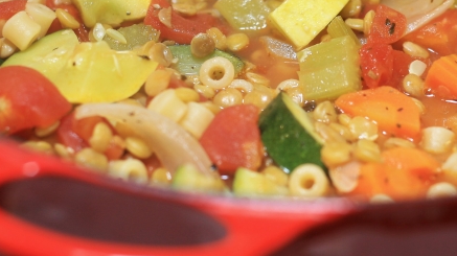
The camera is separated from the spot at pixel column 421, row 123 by thirty-three centimetres.
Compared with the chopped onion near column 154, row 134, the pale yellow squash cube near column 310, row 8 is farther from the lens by five centimetres.
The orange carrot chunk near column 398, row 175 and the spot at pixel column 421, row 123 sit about three centimetres from each other.
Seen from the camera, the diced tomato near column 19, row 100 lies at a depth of thirty-one centimetres.
